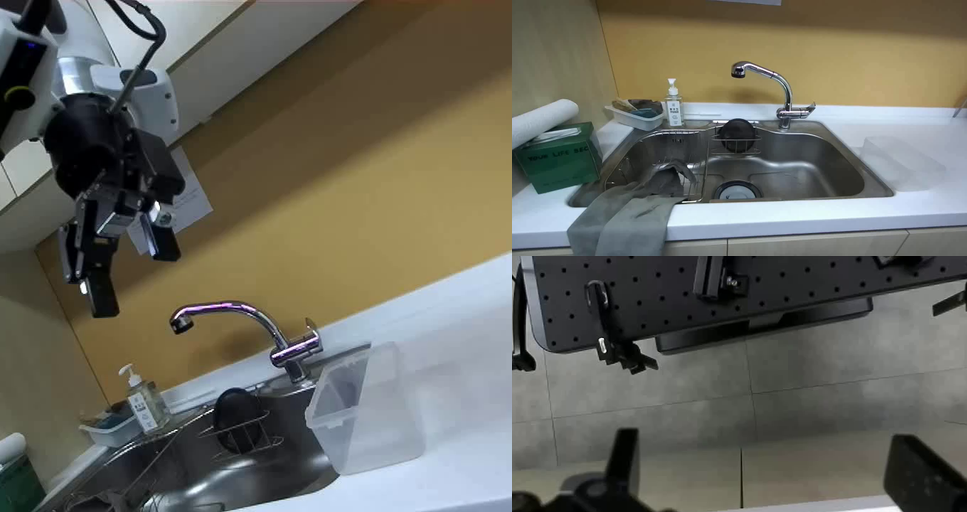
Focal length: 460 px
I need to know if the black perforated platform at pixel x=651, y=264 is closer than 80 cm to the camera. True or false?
true
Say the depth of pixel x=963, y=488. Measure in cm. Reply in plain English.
Depth: 13.4 cm.
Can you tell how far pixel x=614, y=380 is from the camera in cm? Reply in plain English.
Roughly 135.0 cm from the viewpoint.
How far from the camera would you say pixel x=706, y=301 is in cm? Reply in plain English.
Approximately 59.7 cm.
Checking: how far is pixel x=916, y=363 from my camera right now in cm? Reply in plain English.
Its depth is about 134.9 cm.
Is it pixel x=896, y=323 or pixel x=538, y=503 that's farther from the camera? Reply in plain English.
The more distant is pixel x=896, y=323.
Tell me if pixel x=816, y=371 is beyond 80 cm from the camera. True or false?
true
